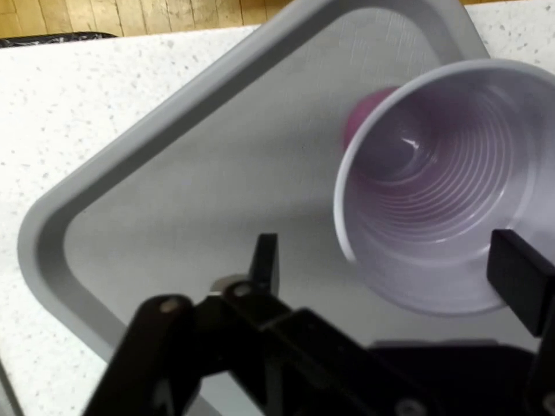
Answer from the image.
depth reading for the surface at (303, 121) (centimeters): 24.8
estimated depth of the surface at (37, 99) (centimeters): 25.0
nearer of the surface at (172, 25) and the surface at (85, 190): surface at (85, 190)
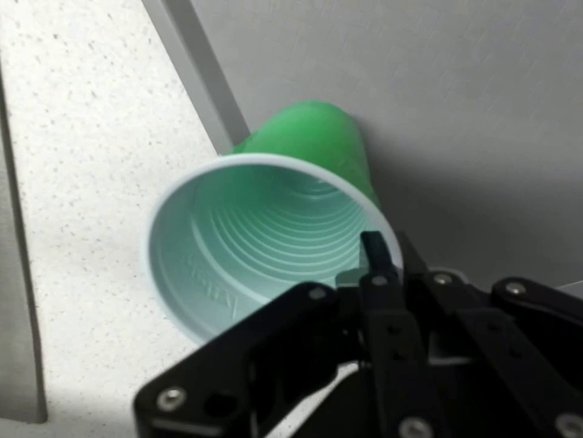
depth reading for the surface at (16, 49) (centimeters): 27.3
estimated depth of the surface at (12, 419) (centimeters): 41.6
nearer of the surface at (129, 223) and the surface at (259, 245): surface at (259, 245)
